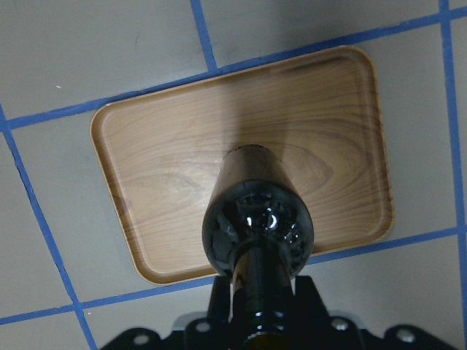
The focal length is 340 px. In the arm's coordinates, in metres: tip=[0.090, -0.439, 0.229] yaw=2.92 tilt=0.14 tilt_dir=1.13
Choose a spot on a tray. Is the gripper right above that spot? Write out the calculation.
Tray: pixel (309, 107)
Going straight down, the gripper lands at: (252, 177)
Offset right in the image ~ 0.060 m
Offset up in the image ~ 0.078 m
Image right, in the arm's axes = (cos(yaw), sin(yaw)) = (cos(2.92), sin(2.92)) = (-0.976, 0.220)
Image up, in the arm's axes = (-sin(yaw), cos(yaw)) = (-0.220, -0.976)
Move = offset right * image right + offset up * image up = 0.060 * (-0.976, 0.220) + 0.078 * (-0.220, -0.976) = (-0.076, -0.063) m
New position = tip + move = (0.090, -0.439) + (-0.076, -0.063) = (0.014, -0.502) m
Length of the move = sqrt((-0.076)**2 + (-0.063)**2) = 0.099 m
Lined up (within 0.02 m)? 0.099 >= 0.02, so no
